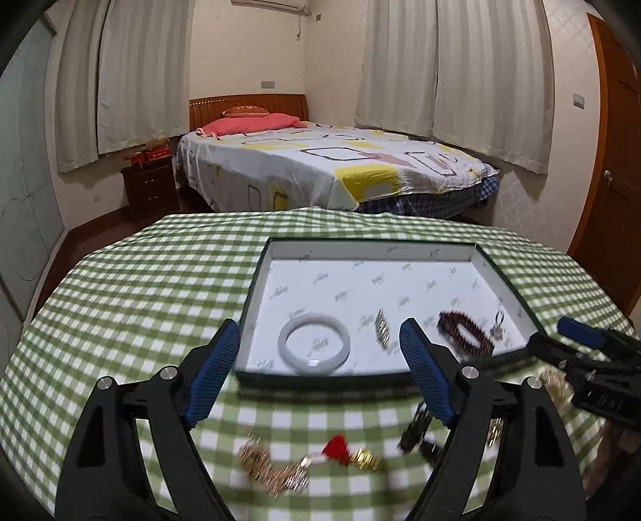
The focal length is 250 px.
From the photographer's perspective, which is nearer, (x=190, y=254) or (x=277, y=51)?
(x=190, y=254)

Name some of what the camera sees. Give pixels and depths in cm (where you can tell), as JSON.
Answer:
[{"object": "white bangle", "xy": [315, 345]}, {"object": "wooden door", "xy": [613, 160]}, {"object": "shallow white-lined tray", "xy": [257, 280], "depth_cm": 27.6}, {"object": "red-tasselled gold charm", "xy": [344, 453], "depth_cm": 13.7}, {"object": "dark nightstand", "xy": [150, 188], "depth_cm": 161.8}, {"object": "rhinestone clip", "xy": [383, 331], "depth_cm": 24.4}]

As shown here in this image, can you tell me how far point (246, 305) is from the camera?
23.1 cm

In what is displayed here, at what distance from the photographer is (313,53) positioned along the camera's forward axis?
213.0 cm

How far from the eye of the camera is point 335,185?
0.540 metres

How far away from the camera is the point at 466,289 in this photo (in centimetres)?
30.3

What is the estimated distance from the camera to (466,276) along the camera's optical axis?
1.076 ft

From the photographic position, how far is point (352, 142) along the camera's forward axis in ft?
3.451

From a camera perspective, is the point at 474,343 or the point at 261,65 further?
the point at 261,65

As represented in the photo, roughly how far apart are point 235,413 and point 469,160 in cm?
158.6

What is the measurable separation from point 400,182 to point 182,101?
2.123 meters

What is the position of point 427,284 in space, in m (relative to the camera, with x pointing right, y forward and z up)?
(0.145, 0.313, -0.035)

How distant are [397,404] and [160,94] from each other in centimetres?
252.6

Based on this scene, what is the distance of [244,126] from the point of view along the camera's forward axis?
175.3cm

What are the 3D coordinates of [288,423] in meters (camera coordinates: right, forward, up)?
(-0.026, 0.164, -0.131)

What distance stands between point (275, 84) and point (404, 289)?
2846 mm

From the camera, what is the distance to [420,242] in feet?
1.148

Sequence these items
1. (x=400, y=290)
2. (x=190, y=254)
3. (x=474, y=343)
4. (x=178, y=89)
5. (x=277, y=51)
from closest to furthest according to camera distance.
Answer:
(x=474, y=343)
(x=400, y=290)
(x=190, y=254)
(x=178, y=89)
(x=277, y=51)
